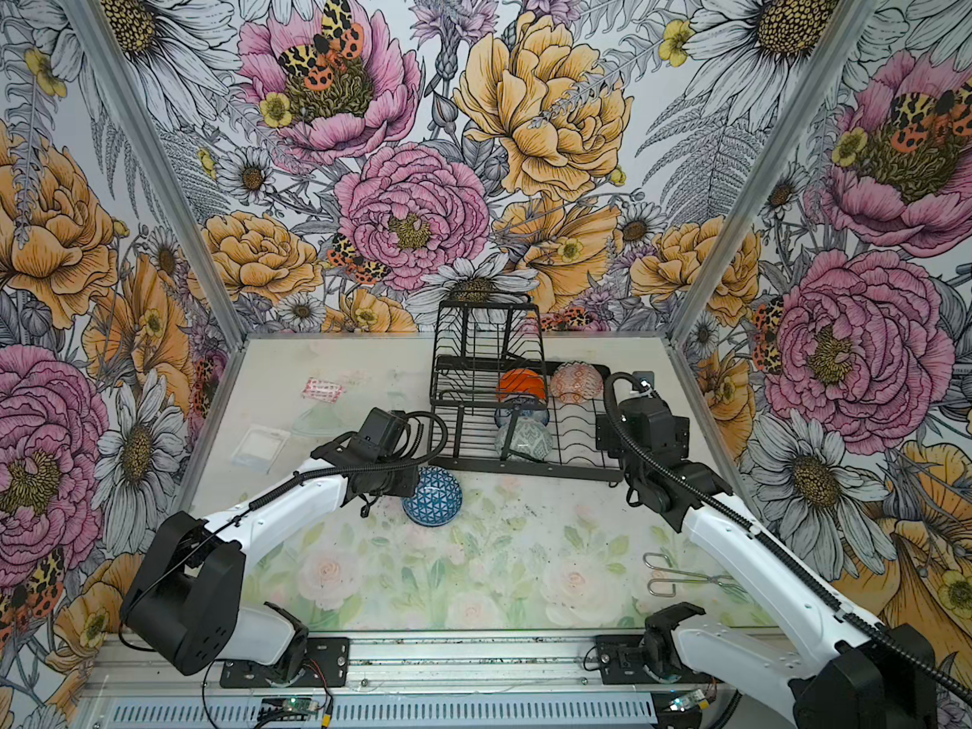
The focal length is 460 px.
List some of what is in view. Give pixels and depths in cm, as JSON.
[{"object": "metal tongs", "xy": [645, 555], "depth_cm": 86.8}]
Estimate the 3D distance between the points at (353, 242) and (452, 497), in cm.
61.1
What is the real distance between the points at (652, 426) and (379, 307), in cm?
78.9
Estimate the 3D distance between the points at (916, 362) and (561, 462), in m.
0.564
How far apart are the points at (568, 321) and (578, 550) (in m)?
0.619
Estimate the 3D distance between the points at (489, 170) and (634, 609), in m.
0.875
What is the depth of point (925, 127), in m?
0.641
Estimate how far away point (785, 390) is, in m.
0.896
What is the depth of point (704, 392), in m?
1.173
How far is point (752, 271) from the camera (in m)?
0.986
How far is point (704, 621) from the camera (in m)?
0.643
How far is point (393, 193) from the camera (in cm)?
97.5
